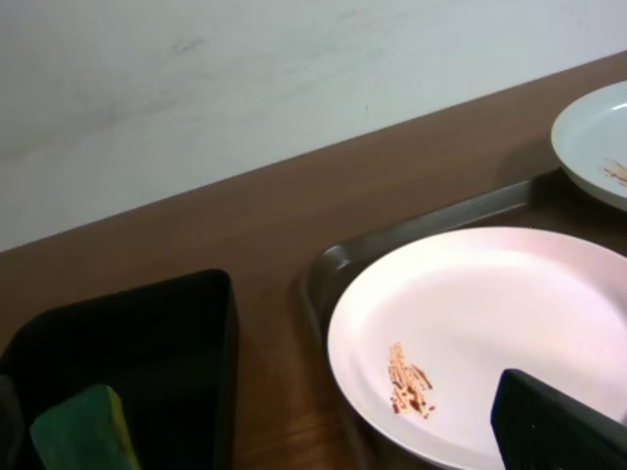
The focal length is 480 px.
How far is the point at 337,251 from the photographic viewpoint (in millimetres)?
405

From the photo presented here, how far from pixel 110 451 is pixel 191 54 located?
0.436 metres

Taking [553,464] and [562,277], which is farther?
[562,277]

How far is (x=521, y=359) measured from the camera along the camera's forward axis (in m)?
0.288

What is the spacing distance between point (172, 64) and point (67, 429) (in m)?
0.417

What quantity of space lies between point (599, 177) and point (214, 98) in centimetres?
40.6

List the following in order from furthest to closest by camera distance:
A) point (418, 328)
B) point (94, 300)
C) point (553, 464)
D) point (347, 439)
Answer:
point (94, 300)
point (418, 328)
point (347, 439)
point (553, 464)

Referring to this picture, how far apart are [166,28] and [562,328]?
0.483 meters

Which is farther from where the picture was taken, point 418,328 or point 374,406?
point 418,328

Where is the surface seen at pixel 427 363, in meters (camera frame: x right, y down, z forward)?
(0.068, 0.078, 0.300)

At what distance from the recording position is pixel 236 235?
0.498 m

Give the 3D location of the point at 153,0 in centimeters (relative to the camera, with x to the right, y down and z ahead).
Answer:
(-17.7, -26.0, 51.2)

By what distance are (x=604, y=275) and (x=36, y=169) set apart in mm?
609

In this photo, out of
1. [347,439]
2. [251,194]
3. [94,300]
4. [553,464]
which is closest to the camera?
[553,464]

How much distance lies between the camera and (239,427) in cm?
29.8

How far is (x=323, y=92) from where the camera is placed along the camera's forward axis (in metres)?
0.596

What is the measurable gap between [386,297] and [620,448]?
0.278m

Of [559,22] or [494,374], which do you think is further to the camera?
[559,22]

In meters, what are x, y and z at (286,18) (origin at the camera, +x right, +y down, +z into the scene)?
(-0.031, -0.247, 0.545)

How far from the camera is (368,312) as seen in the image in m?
0.337

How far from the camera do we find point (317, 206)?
1.656ft

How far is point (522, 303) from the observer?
323 millimetres

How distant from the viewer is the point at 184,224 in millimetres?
549
